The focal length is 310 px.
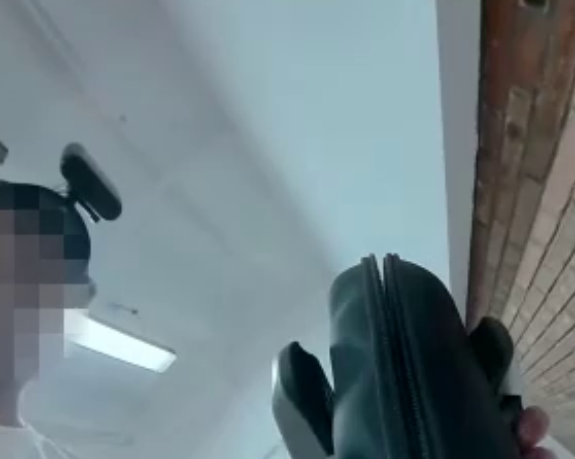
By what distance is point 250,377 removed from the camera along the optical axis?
2968mm

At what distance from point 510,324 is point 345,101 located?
963 mm

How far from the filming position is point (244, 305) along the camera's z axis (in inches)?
119.18

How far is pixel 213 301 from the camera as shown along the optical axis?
9.300 feet

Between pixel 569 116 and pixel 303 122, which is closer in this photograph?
pixel 569 116

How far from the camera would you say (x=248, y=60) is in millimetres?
1079

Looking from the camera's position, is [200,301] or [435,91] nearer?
[435,91]

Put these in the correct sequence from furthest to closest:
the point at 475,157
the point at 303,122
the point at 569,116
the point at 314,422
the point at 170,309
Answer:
the point at 170,309 > the point at 303,122 > the point at 475,157 > the point at 569,116 > the point at 314,422

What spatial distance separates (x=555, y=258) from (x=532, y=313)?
331 millimetres

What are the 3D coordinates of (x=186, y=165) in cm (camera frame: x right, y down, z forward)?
(-63.6, -40.1, 214.5)

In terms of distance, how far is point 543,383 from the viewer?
3.087ft

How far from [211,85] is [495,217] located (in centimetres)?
169.0

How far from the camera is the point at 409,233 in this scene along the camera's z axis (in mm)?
865

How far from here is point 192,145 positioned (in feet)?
6.876

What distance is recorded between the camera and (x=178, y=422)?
308.1 cm

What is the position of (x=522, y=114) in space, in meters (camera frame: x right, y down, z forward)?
(0.373, -0.227, 0.436)

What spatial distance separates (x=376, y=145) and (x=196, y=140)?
1.621 m

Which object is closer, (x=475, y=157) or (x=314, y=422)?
(x=314, y=422)

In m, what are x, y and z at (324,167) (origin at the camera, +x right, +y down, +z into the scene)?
(0.122, -0.217, 1.141)

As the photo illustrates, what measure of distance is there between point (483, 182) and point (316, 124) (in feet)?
1.642

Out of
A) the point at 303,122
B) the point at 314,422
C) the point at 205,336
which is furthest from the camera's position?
the point at 205,336

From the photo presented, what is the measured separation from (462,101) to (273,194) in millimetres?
2190

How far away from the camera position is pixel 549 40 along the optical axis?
322mm
